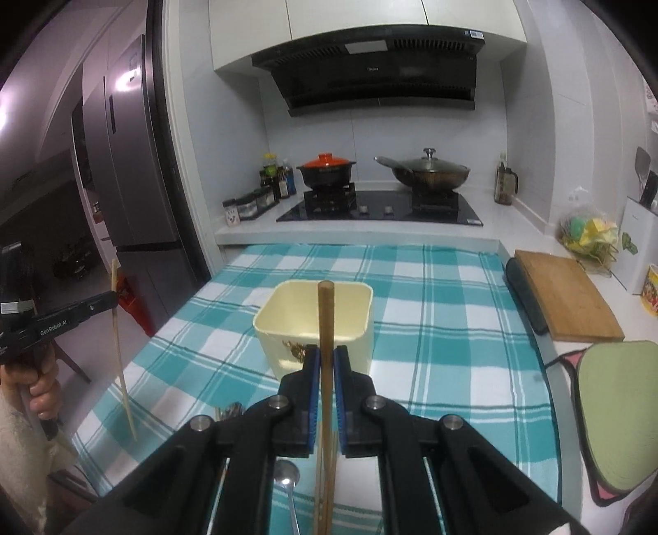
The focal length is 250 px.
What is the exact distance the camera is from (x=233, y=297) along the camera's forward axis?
0.628 metres

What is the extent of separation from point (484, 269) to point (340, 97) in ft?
3.060

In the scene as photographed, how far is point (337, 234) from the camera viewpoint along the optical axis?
77.4cm

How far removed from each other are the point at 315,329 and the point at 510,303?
44.7 centimetres

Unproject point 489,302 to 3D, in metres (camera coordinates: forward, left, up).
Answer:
(0.475, -0.365, -0.039)

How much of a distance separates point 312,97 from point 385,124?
364 mm

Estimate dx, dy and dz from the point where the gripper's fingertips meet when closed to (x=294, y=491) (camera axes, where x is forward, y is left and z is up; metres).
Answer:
(0.109, 0.040, -0.224)

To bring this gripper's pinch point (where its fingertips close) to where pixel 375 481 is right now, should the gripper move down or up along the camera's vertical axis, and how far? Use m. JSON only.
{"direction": "down", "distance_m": 0.208}

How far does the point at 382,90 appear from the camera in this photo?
82.6cm

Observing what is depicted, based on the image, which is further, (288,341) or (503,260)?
(503,260)

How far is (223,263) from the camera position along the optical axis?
99.3 cm

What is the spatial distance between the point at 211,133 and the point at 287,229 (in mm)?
536

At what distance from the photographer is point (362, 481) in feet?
0.796

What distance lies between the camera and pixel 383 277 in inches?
24.28

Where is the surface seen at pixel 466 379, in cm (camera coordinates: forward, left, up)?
(33.9, -22.8, -15.1)

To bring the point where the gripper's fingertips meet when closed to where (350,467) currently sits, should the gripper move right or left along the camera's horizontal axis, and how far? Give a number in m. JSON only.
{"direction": "right", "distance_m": 0.032}

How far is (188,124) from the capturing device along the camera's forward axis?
0.689 m

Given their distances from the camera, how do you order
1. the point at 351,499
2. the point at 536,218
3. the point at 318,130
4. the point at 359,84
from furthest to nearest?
the point at 318,130 → the point at 359,84 → the point at 536,218 → the point at 351,499

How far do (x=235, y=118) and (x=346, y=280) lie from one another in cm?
92.7

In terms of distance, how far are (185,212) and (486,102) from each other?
1.397m

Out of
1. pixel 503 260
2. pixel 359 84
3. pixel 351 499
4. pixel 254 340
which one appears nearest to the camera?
pixel 351 499

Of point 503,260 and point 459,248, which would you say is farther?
point 459,248

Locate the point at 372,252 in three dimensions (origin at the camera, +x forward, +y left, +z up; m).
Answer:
(0.724, -0.140, 0.093)

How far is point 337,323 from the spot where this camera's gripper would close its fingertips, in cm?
32.3

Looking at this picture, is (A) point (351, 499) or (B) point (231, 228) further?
(B) point (231, 228)

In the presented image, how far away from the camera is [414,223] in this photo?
29.57 inches

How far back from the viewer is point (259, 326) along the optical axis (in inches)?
13.96
